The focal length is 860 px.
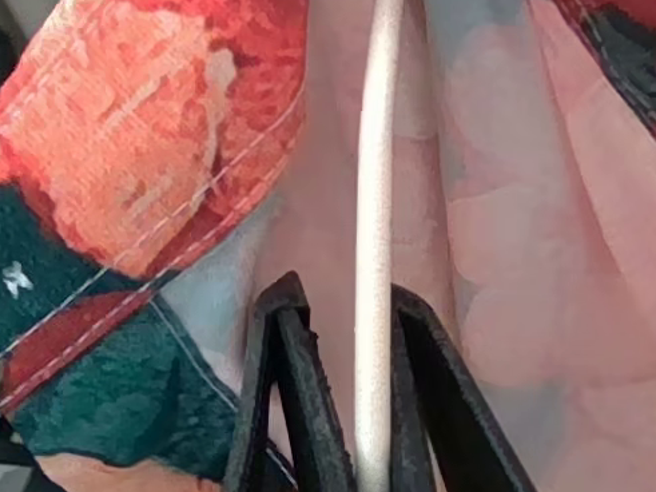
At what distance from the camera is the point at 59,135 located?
119mm

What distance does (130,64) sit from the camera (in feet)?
0.379

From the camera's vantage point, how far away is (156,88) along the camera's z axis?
0.383ft

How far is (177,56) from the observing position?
0.116m

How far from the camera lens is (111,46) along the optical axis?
0.115 metres
